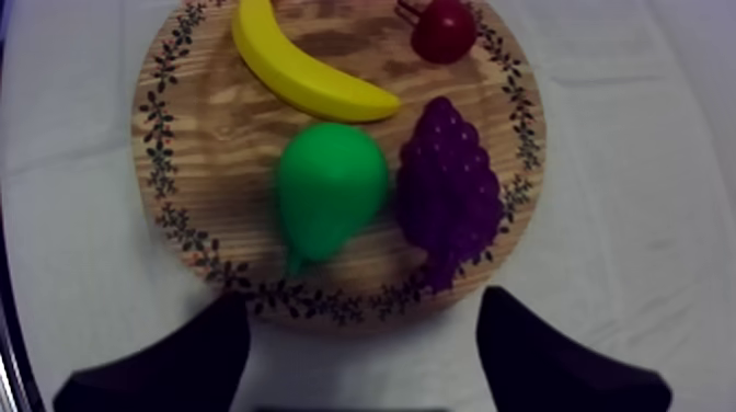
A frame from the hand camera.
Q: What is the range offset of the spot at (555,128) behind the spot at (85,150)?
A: 0.081 meters
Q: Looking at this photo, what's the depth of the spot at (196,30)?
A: 0.265 meters
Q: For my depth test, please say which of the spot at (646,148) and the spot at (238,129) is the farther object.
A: The spot at (646,148)
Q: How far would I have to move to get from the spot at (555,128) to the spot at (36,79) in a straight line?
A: 0.417 meters
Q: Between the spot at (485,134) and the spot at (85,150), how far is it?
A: 0.288 meters
